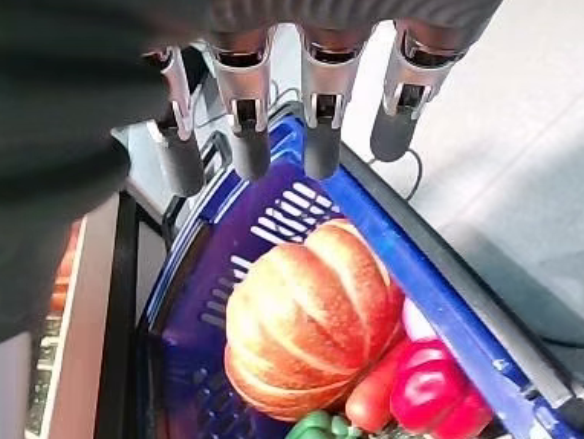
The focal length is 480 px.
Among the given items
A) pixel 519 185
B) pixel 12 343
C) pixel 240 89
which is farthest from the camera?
pixel 519 185

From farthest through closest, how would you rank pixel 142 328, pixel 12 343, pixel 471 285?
pixel 142 328, pixel 471 285, pixel 12 343

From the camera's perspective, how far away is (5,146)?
0.050 metres

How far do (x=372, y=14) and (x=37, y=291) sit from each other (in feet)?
0.238

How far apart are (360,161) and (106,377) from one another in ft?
1.005

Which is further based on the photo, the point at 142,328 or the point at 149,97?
the point at 142,328

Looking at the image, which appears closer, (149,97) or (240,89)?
(149,97)

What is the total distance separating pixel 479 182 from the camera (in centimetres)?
69.5

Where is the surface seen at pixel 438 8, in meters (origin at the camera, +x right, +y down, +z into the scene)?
(0.026, -0.037, 0.094)

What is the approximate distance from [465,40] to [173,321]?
1.567 feet

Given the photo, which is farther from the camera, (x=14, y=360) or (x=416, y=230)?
(x=416, y=230)

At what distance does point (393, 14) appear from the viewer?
0.094m

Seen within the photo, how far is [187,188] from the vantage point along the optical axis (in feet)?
0.542

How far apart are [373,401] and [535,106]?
494mm

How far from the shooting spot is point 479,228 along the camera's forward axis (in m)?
0.656

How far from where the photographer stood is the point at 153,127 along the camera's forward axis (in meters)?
0.148

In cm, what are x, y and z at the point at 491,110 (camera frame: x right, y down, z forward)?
(29.3, -15.5, 74.6)

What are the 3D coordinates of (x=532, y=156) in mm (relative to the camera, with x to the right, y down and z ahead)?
(316, -79, 660)

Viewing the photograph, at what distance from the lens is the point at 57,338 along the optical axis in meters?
0.436

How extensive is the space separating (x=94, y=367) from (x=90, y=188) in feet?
1.396

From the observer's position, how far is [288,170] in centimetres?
48.0

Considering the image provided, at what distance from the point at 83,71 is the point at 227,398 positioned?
1.615 feet

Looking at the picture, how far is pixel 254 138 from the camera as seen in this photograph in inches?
6.23
